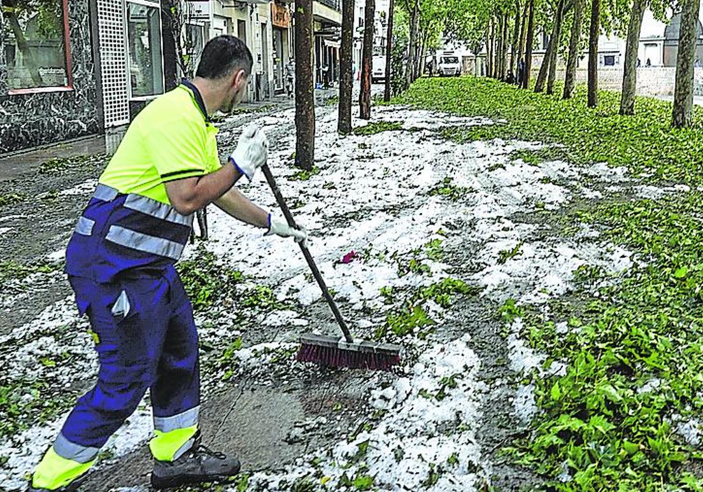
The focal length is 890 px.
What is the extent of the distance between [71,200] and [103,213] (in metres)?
7.32

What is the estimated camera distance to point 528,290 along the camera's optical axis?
6160mm

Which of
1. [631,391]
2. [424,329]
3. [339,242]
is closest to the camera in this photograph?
[631,391]

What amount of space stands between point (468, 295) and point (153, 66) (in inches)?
731

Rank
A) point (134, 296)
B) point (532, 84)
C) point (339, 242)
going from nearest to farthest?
1. point (134, 296)
2. point (339, 242)
3. point (532, 84)

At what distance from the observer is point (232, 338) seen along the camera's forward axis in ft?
18.1

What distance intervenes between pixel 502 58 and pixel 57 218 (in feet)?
137

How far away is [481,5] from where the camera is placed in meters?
42.1

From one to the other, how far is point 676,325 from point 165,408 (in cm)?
306

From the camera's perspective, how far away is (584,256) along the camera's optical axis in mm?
6955

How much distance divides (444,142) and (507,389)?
10.9m

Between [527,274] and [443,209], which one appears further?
[443,209]

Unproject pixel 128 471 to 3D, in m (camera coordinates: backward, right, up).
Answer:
(-3.80, -0.95, -0.96)

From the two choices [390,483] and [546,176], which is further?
[546,176]

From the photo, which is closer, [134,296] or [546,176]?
[134,296]

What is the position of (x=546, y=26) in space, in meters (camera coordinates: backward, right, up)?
(-40.50, 8.87, 9.98)

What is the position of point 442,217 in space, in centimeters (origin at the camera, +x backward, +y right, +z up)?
(-871, 89, 27)

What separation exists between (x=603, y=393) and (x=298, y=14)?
848cm

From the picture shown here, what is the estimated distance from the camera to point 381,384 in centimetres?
468

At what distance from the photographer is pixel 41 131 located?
1598 centimetres

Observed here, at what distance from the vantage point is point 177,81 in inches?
515

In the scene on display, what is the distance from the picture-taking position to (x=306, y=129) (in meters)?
11.9

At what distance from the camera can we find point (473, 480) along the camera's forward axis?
3.63 m
